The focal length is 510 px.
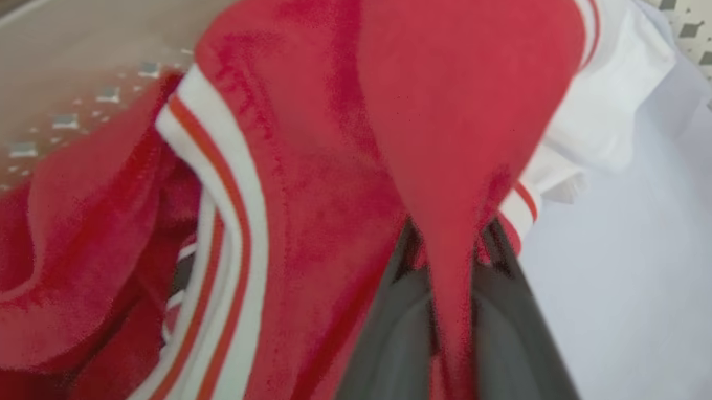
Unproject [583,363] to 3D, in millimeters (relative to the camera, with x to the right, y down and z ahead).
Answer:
(86, 62, 186)

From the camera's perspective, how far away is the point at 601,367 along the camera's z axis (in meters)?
0.187

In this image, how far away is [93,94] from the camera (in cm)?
15.4

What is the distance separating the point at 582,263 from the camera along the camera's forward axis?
191 millimetres

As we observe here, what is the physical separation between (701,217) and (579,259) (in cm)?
5.3

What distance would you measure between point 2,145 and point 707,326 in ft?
0.790

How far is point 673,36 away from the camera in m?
0.163

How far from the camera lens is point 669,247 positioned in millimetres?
190

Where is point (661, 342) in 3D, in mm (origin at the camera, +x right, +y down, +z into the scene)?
(118, 57, 186)

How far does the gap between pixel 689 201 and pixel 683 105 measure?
0.040 metres

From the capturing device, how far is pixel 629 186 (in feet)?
0.626

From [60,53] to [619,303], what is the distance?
0.657 ft

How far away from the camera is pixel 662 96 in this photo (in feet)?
0.586

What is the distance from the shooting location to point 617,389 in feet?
0.610
